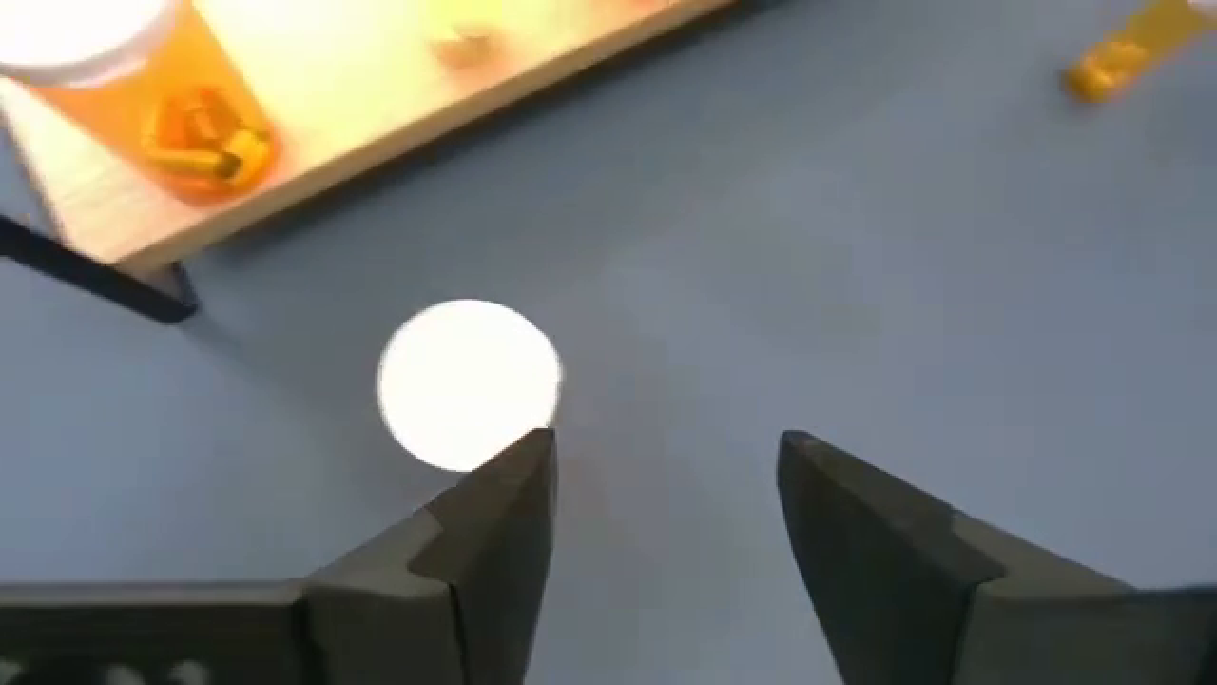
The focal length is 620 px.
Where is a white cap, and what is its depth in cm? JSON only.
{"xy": [470, 368], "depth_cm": 16.1}
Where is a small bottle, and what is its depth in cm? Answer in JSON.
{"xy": [1160, 40], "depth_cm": 24.8}
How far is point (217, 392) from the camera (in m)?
0.213
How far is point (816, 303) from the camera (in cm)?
24.6
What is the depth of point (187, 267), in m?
0.221
